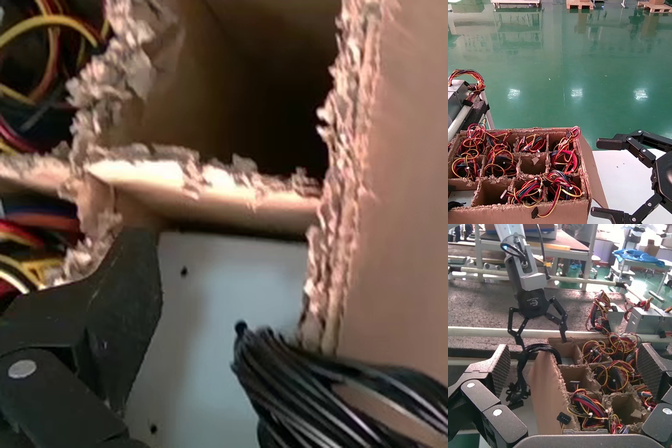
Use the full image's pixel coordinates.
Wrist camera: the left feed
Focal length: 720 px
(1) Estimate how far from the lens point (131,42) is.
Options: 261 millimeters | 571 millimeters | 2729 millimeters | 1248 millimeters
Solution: 261 millimeters
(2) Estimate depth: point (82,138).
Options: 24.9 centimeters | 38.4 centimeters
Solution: 24.9 centimeters
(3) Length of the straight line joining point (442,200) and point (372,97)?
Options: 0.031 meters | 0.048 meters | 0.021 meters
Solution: 0.048 meters
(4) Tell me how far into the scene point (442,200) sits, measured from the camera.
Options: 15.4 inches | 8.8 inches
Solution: 8.8 inches
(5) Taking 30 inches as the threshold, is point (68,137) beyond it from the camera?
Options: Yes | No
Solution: No
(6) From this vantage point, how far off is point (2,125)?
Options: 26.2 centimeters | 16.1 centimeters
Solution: 26.2 centimeters
